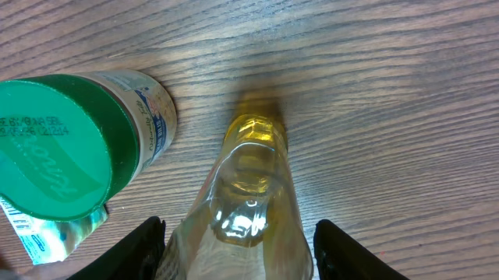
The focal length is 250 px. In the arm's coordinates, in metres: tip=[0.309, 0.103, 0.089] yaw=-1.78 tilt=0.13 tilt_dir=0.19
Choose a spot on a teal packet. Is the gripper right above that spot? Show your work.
Teal packet: at (51, 238)
Where the gripper would land: (254, 145)
Offset right in the picture ≈ -0.133 m
Offset up in the picture ≈ -0.052 m
Picture right, in the arm's axes = (cos(yaw), sin(yaw)) = (cos(-1.78), sin(-1.78)) = (-0.208, -0.978)
Picture up, in the arm's axes = (-sin(yaw), cos(yaw)) = (0.978, -0.208)
Move = offset right * picture right + offset up * picture up = -0.133 * (-0.208, -0.978) + (-0.052) * (0.978, -0.208) = (-0.023, 0.141) m
Goal = tip + move = (0.309, 0.103) + (-0.023, 0.141) = (0.286, 0.244) m
Length of the move = sqrt((-0.023)^2 + 0.141^2) = 0.143 m
Lined up (within 0.02 m)? 0.143 >= 0.02, so no
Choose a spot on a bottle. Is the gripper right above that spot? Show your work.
Bottle: at (238, 240)
Where the gripper would land: (254, 145)
Offset right in the picture ≈ -0.002 m
Offset up in the picture ≈ 0.012 m, after correcting for the viewing angle (in raw pixels, the point is below the landing spot)
Picture right, in the arm's axes = (cos(yaw), sin(yaw)) = (cos(-1.78), sin(-1.78)) = (-0.208, -0.978)
Picture up, in the arm's axes = (-sin(yaw), cos(yaw)) = (0.978, -0.208)
Move = offset right * picture right + offset up * picture up = -0.002 * (-0.208, -0.978) + 0.012 * (0.978, -0.208) = (0.012, -0.001) m
Goal = tip + move = (0.309, 0.103) + (0.012, -0.001) = (0.321, 0.102) m
Length of the move = sqrt(0.012^2 + (-0.001)^2) = 0.012 m
Lined up (within 0.02 m)? 0.012 < 0.02, so yes
